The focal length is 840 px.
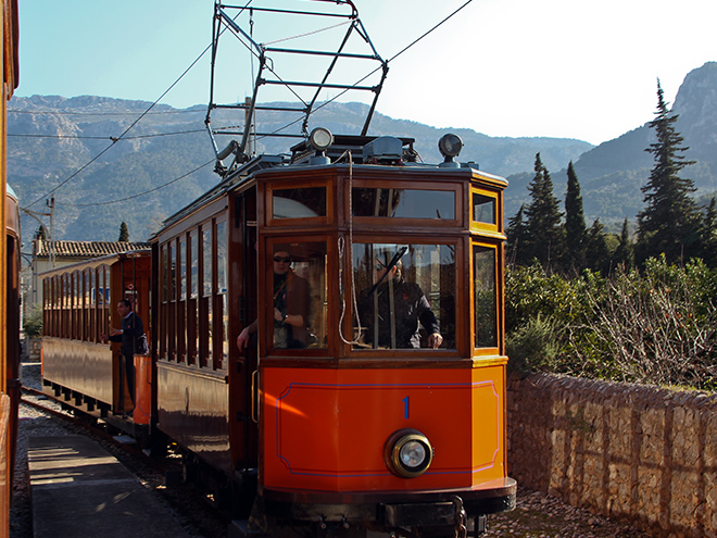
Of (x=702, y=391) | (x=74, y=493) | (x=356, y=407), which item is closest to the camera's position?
(x=356, y=407)

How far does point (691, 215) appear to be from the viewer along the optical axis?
43.6 metres

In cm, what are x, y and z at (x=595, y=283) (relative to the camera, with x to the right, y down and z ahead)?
(351, 21, 1256)

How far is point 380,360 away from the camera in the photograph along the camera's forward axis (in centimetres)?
592

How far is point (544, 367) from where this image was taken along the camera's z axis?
1012 cm

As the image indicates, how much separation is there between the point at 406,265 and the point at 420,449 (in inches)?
51.1

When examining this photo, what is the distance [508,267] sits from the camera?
1369 cm

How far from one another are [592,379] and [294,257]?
4237 millimetres

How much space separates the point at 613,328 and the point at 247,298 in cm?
494

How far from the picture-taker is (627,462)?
7.88 metres

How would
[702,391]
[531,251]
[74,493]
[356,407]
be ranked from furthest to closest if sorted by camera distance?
[531,251] > [74,493] > [702,391] > [356,407]

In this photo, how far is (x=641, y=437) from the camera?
7.71 metres

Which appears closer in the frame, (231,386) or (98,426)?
(231,386)

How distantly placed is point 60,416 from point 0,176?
1610 cm

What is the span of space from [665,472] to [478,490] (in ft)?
7.25

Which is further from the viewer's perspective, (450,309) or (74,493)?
(74,493)

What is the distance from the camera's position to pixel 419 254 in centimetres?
607

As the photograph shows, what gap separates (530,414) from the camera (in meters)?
9.91

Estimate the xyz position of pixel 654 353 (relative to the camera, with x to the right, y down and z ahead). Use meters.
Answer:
(3.20, 0.92, 9.18)

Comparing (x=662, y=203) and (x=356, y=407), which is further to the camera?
(x=662, y=203)

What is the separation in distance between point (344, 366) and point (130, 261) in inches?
313

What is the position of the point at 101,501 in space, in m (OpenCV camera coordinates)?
(-2.74, 2.48, 8.83)

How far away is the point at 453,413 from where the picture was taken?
6.03 metres
